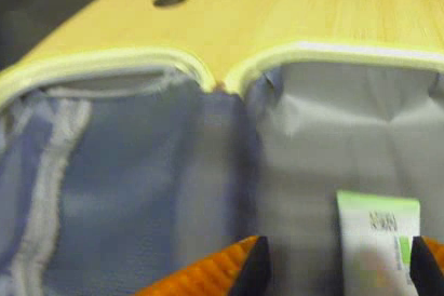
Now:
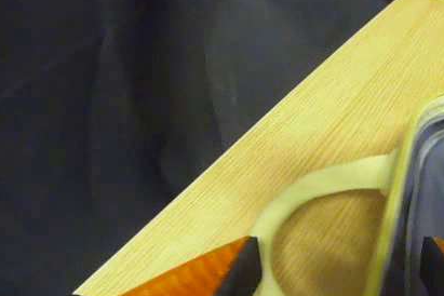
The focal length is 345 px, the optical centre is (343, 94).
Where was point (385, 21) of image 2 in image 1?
[90, 10]
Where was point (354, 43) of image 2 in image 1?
[55, 41]
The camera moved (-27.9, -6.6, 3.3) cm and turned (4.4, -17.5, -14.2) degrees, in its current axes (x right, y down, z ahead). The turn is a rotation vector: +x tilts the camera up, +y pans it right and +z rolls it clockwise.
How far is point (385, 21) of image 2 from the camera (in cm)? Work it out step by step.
In image 1: (90, 10)
Lens distortion: too large to triangulate
Estimated depth: about 53.4 cm
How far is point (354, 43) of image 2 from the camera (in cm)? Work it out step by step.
In image 1: (55, 41)
Lens distortion: too large to triangulate
Estimated depth: about 46.0 cm
